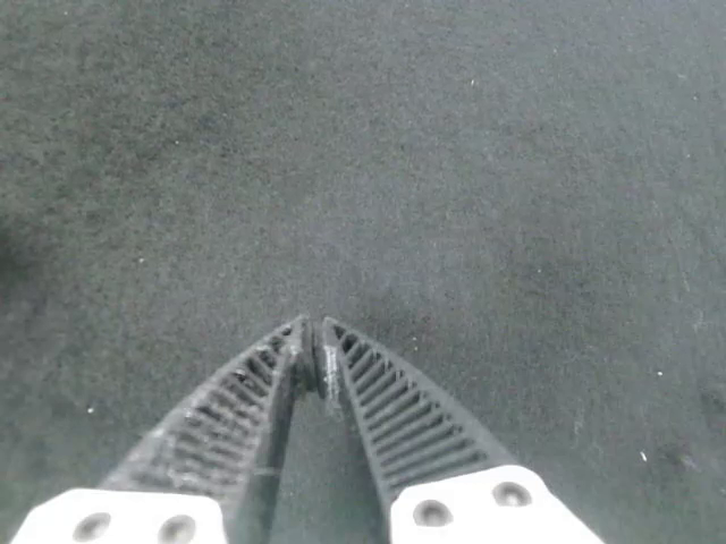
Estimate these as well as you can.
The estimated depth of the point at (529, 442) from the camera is 179 mm.
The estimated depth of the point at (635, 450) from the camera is 186 mm.
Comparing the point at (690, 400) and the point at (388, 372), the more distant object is the point at (690, 400).
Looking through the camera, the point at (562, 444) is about 181 mm away.
